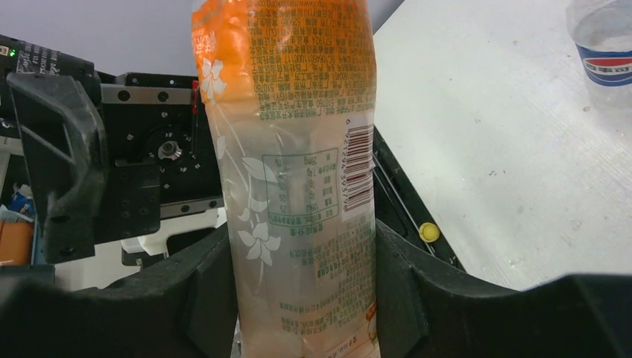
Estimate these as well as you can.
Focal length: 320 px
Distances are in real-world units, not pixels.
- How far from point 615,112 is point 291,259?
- Measured point to point, point 291,259 and point 615,112 are 0.468 metres apart.
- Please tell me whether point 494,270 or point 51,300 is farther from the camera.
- Of the two, point 494,270 and point 51,300, the farther is point 494,270.
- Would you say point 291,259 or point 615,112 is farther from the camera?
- Ranking point 291,259 and point 615,112 by depth, the farther comes out as point 615,112.
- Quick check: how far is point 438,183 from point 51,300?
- A straight line from point 438,183 to point 51,300 would be 0.527 metres long.
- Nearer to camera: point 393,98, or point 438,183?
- Of point 393,98 and point 438,183, the lower depth value goes to point 438,183.
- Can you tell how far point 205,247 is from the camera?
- Relative to the camera, point 205,247 sits at a depth of 0.098 metres.
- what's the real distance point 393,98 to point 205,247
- The distance from point 393,98 to point 205,247 is 0.554 metres.
